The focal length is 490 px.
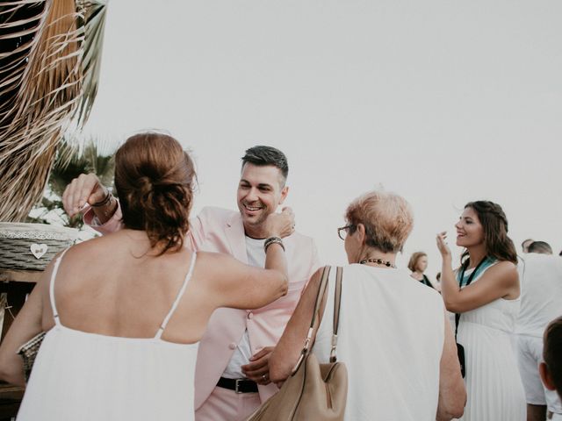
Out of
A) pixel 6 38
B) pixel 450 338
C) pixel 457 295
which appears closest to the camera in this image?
pixel 450 338

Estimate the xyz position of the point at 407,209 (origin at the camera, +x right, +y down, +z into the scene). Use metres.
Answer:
(0.59, -0.01, 2.28)

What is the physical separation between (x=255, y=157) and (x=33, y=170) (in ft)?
5.39

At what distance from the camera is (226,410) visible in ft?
7.73

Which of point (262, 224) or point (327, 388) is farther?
point (262, 224)

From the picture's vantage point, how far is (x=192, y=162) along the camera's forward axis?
5.71 feet

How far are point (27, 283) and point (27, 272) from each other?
29 centimetres

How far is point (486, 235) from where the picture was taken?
347 cm

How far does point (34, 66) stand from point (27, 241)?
110cm

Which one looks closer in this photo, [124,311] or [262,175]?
[124,311]

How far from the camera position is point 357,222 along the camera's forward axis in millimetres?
2264

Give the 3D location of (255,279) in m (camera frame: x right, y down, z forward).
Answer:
(-0.09, 0.24, 1.73)

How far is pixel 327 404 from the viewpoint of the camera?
1.69 m

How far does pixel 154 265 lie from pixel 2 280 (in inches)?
64.1

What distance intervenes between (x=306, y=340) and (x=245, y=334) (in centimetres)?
61

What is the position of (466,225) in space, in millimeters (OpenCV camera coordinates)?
(1343, 111, 3537)

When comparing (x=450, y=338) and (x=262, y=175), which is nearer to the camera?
(x=450, y=338)

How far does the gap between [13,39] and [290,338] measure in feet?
7.85

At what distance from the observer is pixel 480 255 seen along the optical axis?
351 cm

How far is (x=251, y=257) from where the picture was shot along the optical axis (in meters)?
2.74

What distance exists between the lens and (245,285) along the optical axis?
1.70 metres

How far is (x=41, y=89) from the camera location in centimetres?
311

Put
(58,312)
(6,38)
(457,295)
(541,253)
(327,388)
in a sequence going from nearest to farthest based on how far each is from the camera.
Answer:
(58,312), (327,388), (6,38), (457,295), (541,253)
